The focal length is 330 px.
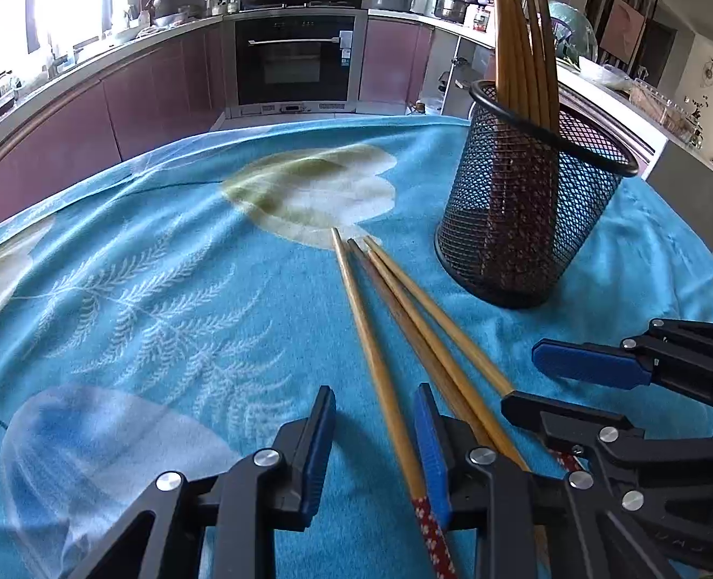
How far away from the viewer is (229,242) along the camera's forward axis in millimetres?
177

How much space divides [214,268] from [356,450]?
0.378ft

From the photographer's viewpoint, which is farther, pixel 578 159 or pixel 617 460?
pixel 578 159

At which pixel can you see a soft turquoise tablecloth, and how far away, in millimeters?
(155, 296), 149 millimeters

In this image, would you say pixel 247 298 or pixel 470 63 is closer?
pixel 247 298

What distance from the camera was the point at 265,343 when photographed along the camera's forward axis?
0.140m

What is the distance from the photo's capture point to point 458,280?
172 millimetres

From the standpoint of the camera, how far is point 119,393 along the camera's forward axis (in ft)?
0.378

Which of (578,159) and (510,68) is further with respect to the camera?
(510,68)

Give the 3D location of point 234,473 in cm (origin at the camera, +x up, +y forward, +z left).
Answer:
(-4.4, 6.9, 3.1)

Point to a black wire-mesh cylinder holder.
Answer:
(527, 215)

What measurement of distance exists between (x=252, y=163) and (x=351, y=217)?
9.7 centimetres

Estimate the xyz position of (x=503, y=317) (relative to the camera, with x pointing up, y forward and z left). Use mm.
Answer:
(-14, 159, -75)

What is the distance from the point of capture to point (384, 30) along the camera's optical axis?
162.4 cm

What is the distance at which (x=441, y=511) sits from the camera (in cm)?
6.3

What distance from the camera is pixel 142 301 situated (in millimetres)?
146

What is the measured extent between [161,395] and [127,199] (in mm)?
162

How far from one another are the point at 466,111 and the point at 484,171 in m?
1.586

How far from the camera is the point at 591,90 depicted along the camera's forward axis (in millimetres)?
500
